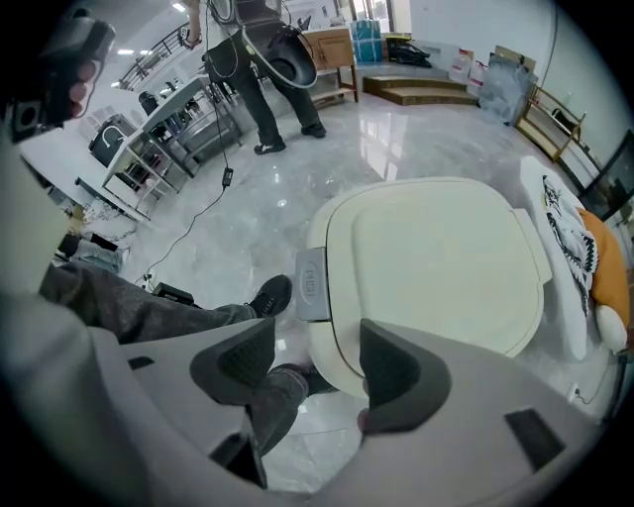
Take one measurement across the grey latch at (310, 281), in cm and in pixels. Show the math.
True size ≈ 6.1 cm
Edge pixels: (308, 249), (314, 321)
Size in the image = √((314 - 308)² + (321 - 249)²) = 72 px
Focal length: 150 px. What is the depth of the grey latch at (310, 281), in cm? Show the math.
Distance from the camera = focal length · true size / size in the image = 150 · 6.1 / 72 = 12.7 cm
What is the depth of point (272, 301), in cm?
49.3
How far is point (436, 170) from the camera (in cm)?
61.5
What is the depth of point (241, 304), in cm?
58.0
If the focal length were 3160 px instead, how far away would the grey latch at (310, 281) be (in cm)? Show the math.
Distance from the camera = focal length · true size / size in the image = 3160 · 6.1 / 72 = 267.7 cm
